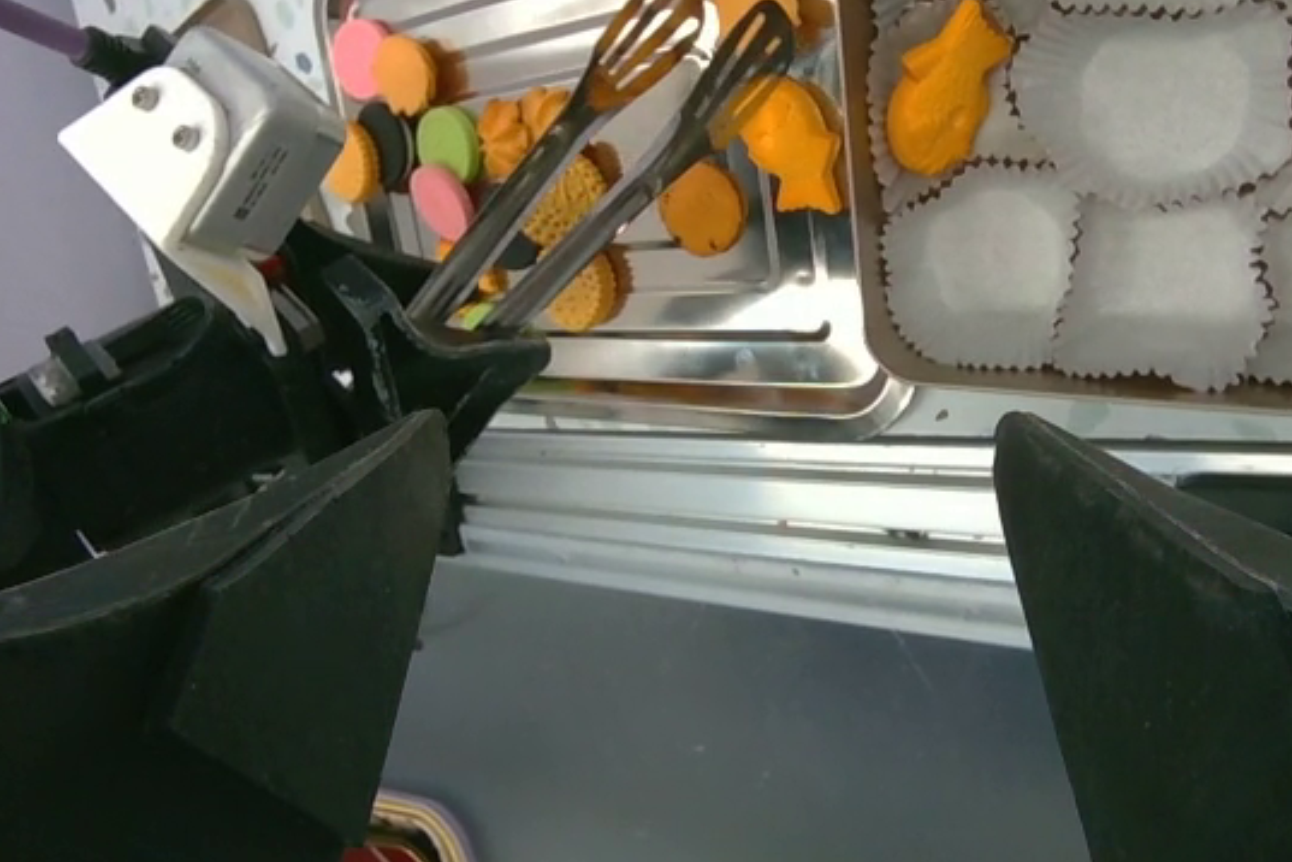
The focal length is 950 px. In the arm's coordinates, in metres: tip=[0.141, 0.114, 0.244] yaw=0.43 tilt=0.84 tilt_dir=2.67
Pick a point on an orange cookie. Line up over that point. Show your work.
Orange cookie: pixel (701, 210)
Going straight down, the gripper lands at: (1082, 244)
Offset right in the picture ≈ -0.170 m
Offset up in the picture ≈ -0.004 m
Picture right, in the arm's axes = (cos(yaw), sin(yaw)) = (cos(0.43), sin(0.43)) = (0.909, 0.417)
Picture up, in the arm's axes = (-sin(yaw), cos(yaw)) = (-0.417, 0.909)
Move = offset right * picture right + offset up * picture up = -0.170 * (0.909, 0.417) + (-0.004) * (-0.417, 0.909) = (-0.153, -0.075) m
Goal = tip + move = (0.141, 0.114) + (-0.153, -0.075) = (-0.012, 0.039) m
Distance to move = sqrt((-0.153)^2 + (-0.075)^2) = 0.170 m
Lined up before the move (within 0.02 m)? 0.170 >= 0.02, so no
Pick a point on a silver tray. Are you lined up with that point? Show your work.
Silver tray: pixel (744, 343)
Going straight down, the gripper lands at: (1082, 244)
Offset right in the picture ≈ -0.153 m
Offset up in the picture ≈ -0.065 m
Picture right, in the arm's axes = (cos(yaw), sin(yaw)) = (cos(0.43), sin(0.43)) = (0.909, 0.417)
Picture up, in the arm's axes = (-sin(yaw), cos(yaw)) = (-0.417, 0.909)
Move = offset right * picture right + offset up * picture up = -0.153 * (0.909, 0.417) + (-0.065) * (-0.417, 0.909) = (-0.112, -0.123) m
Goal = tip + move = (0.141, 0.114) + (-0.112, -0.123) = (0.029, -0.009) m
Distance to move = sqrt((-0.112)^2 + (-0.123)^2) = 0.166 m
Lined up (within 0.02 m)? 0.166 >= 0.02, so no
